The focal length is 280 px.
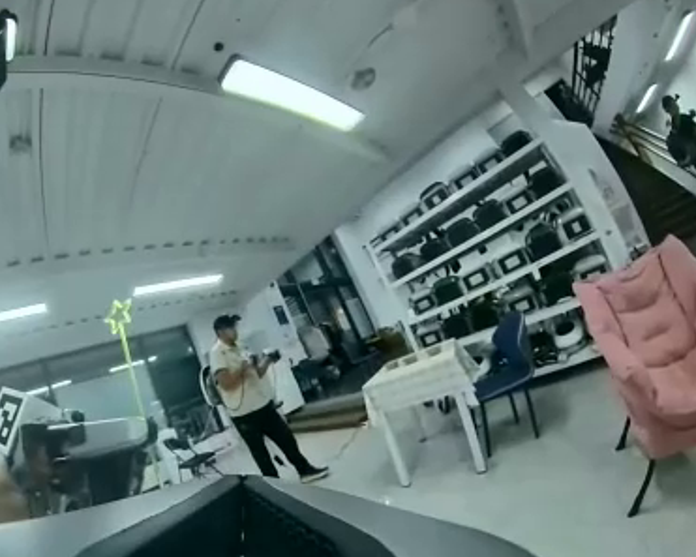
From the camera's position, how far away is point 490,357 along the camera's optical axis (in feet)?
9.042

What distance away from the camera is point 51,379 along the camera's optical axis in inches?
95.34

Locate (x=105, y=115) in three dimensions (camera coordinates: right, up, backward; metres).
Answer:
(-1.377, 1.121, -1.262)

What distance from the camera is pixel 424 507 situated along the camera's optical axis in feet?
4.560

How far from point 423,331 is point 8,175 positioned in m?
3.853

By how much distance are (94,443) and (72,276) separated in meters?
3.095

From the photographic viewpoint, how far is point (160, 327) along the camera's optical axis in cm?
394.7

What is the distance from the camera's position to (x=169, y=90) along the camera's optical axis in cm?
123.7

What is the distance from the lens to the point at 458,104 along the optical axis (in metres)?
3.026

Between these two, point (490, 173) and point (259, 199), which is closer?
point (490, 173)

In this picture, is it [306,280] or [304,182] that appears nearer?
[304,182]

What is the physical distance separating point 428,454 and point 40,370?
200.64 inches

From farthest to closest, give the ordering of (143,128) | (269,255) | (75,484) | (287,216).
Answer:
(269,255) > (287,216) > (143,128) > (75,484)

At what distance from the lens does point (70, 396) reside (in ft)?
8.293

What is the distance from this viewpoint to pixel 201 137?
6.284 ft

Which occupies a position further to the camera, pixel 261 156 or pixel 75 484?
pixel 261 156

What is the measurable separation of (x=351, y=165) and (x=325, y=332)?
3549 mm

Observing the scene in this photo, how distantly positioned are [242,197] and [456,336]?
8.601 feet

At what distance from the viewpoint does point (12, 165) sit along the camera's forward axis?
3.171ft

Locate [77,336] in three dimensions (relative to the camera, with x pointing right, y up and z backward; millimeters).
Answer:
(-3965, -731, -2887)

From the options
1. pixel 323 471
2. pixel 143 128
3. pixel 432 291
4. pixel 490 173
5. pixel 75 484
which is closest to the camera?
pixel 75 484

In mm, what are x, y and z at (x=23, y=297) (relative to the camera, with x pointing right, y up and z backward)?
(-3269, -18, -1686)

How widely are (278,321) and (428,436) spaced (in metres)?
3.908
